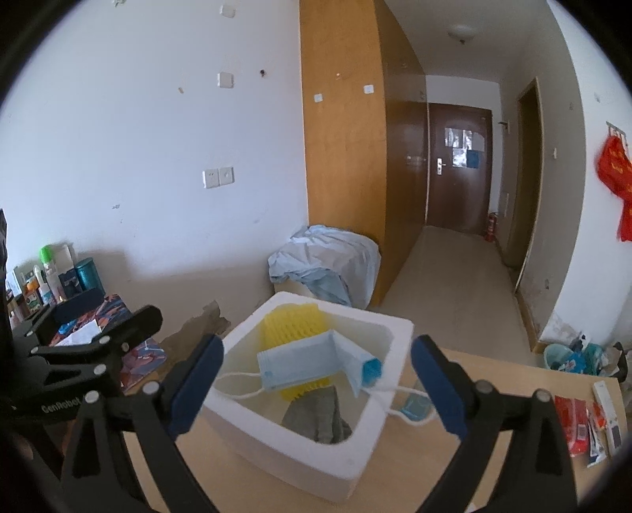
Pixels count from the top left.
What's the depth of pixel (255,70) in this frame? approx. 98.4 cm
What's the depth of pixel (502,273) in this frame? approx. 206.8 cm
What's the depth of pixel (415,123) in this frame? approx. 198.0 cm
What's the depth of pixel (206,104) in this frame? approx. 84.1 cm
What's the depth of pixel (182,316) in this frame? approx. 100.9 cm
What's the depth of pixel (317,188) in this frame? approx. 162.7 cm
